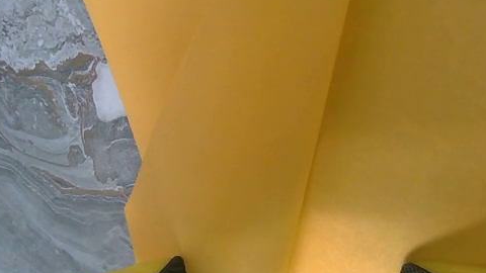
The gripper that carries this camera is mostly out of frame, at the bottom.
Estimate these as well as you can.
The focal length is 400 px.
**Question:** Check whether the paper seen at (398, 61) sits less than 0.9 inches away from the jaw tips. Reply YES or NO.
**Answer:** NO

